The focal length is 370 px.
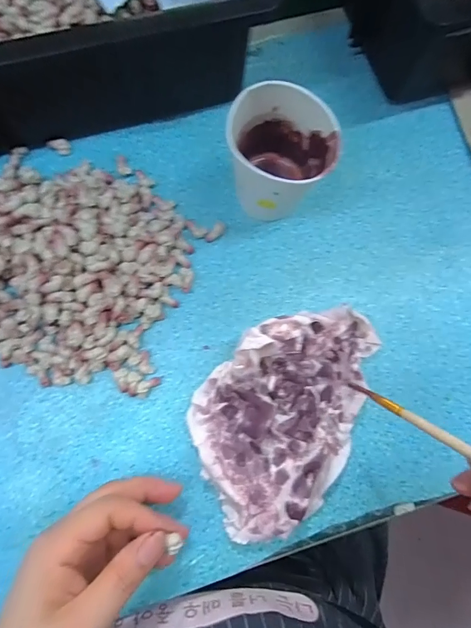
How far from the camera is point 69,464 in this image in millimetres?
279

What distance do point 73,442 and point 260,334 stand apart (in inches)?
6.52

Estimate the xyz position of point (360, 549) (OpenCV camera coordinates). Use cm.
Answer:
(14.3, 26.9, 42.4)

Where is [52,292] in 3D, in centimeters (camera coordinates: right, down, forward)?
(-13.3, -1.5, 26.8)

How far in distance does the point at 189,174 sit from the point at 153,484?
24.6cm

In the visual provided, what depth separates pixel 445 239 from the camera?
0.32 meters

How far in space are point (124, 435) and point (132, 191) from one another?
0.19 m

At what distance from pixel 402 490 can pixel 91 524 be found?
0.752 ft

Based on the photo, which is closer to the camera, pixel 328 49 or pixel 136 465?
pixel 136 465

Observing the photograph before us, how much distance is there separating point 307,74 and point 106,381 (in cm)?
31.6

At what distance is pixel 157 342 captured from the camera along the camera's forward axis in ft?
0.98

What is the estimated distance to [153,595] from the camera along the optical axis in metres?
0.27

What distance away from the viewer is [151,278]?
290 millimetres

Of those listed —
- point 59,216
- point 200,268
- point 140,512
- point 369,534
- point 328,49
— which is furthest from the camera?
point 369,534

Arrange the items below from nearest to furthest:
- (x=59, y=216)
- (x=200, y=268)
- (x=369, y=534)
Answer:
(x=59, y=216) → (x=200, y=268) → (x=369, y=534)

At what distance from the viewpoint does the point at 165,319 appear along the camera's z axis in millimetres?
301

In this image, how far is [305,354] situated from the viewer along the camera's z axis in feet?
0.90

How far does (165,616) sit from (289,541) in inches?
4.13

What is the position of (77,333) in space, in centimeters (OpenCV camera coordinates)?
(-11.6, 1.4, 27.1)

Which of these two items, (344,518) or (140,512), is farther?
(344,518)

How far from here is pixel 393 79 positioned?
12.85 inches

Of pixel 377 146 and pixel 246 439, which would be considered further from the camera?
pixel 377 146

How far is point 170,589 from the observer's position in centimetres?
27.1
